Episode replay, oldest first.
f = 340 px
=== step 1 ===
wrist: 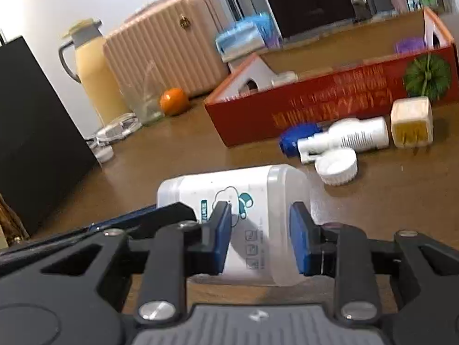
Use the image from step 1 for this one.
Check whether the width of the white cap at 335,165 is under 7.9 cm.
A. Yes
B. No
A

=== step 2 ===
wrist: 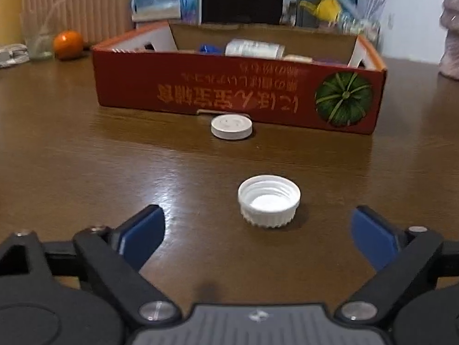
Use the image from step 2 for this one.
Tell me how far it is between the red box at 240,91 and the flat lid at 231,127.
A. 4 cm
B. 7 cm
A

